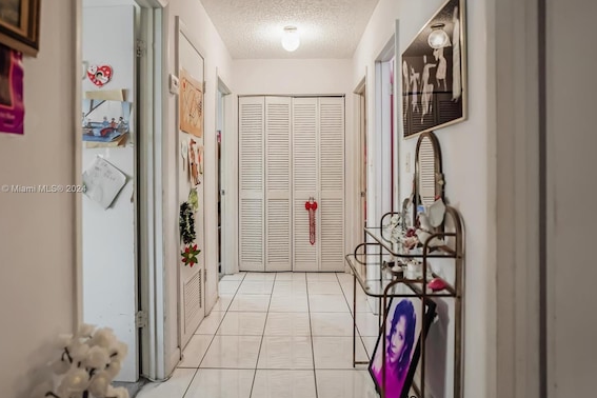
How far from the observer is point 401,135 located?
250cm

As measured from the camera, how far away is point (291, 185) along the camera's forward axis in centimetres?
484

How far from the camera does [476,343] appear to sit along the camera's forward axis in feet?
4.81

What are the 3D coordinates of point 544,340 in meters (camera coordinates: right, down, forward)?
(0.83, 0.48, 1.37)

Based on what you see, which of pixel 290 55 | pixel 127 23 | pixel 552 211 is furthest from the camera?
pixel 290 55

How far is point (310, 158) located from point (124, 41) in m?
2.91

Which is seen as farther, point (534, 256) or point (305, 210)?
point (305, 210)

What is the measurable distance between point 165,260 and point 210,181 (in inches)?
54.8

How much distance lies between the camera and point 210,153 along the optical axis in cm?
356

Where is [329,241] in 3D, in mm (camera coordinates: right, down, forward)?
(371, 520, 4889)

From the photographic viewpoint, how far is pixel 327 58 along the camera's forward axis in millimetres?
4713

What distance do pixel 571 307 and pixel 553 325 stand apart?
0.28 ft

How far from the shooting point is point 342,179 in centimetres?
484

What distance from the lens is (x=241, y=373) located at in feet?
7.83

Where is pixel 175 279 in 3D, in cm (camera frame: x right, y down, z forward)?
(-77, 50, 248)

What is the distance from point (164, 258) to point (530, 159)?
6.12 feet

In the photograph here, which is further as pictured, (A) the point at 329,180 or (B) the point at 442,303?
(A) the point at 329,180

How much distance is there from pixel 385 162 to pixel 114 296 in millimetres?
2266

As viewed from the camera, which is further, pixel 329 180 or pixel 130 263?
pixel 329 180

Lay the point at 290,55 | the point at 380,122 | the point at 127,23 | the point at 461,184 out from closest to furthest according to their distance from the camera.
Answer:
1. the point at 461,184
2. the point at 127,23
3. the point at 380,122
4. the point at 290,55

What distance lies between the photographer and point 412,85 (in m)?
2.17

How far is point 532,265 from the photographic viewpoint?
1.36 m

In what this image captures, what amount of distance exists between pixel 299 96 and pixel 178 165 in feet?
8.60
